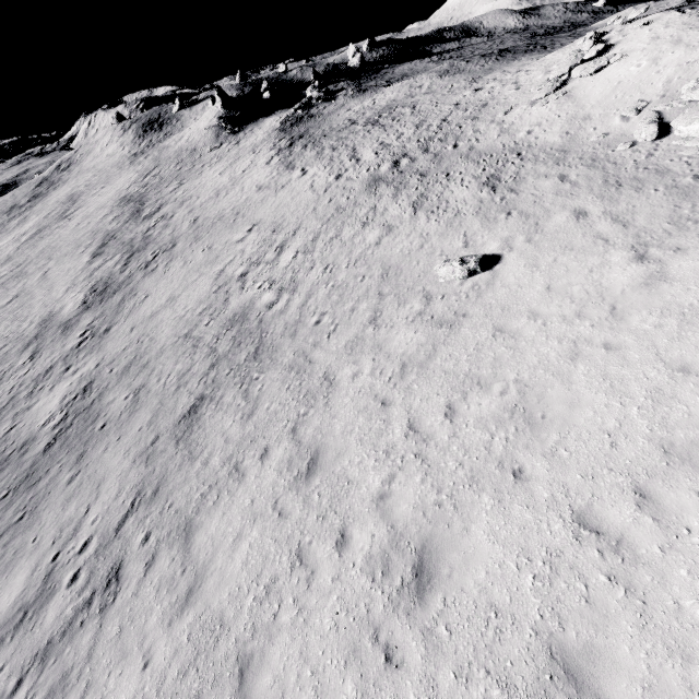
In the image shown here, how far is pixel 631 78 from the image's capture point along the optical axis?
54.4 ft

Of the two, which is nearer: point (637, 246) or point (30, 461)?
point (637, 246)

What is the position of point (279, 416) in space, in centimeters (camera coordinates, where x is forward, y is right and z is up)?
(1220, -246, -235)

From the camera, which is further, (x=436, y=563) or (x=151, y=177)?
(x=151, y=177)

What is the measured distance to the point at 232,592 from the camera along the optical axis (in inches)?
327

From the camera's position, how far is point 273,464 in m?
10.7

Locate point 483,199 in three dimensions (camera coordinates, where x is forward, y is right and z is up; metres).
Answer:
(16.45, 6.30, 7.07)

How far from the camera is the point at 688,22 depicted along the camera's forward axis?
54.3 feet

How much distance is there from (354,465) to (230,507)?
3.99 m

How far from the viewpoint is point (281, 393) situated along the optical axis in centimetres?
1302

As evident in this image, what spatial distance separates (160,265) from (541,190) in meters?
24.6

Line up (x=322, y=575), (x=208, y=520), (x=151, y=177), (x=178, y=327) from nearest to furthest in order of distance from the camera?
(x=322, y=575)
(x=208, y=520)
(x=178, y=327)
(x=151, y=177)

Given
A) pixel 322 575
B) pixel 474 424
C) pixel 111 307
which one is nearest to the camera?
pixel 322 575

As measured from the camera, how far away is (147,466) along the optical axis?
1277cm

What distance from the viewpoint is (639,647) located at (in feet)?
16.3

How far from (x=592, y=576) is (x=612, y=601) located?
1.23ft

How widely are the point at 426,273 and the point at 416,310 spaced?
2.31 meters

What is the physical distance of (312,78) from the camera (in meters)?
71.1

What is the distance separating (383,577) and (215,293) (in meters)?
17.9

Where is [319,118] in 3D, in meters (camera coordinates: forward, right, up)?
(41.94, -3.60, 27.72)

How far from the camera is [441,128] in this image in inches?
961

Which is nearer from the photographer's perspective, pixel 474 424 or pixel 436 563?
pixel 436 563

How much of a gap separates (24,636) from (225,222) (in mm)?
25252
